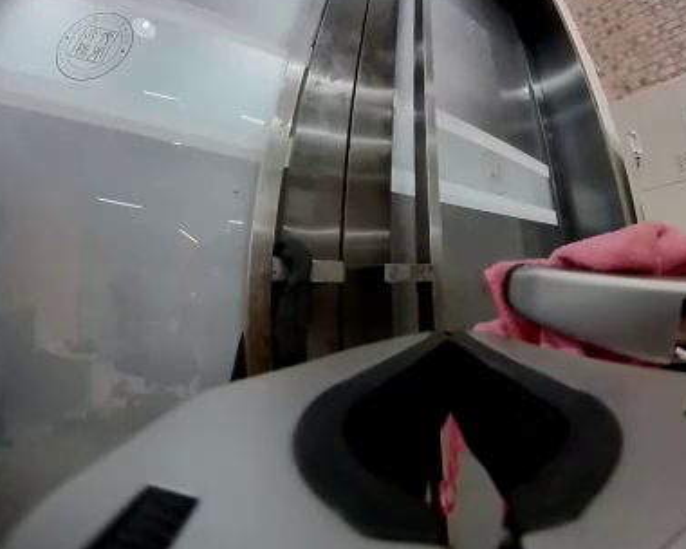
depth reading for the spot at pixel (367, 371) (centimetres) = 9
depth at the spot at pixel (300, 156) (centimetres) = 40
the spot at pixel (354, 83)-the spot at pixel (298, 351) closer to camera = spot at pixel (298, 351)
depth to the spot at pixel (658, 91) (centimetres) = 43
